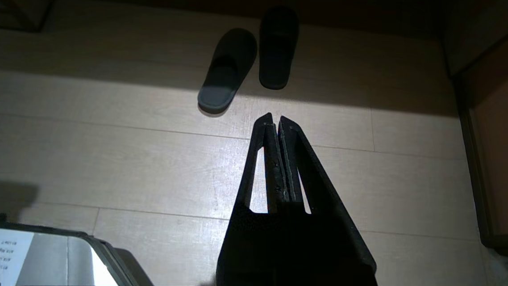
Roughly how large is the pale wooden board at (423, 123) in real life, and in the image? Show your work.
Actual span: about 24.4 cm
Endpoints: (372, 119), (460, 127)
Span in the image = sqrt((460 - 372)^2 + (127 - 119)^2) = 88 px
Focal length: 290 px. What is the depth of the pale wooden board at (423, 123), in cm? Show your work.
Depth = focal length * actual span / span in the image = 290 * 24.4 / 88 = 80.4 cm
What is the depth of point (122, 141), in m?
0.689
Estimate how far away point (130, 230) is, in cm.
61.9
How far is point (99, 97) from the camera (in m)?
0.727
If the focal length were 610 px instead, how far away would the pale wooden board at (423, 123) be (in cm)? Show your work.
Depth = focal length * actual span / span in the image = 610 * 24.4 / 88 = 169.1 cm
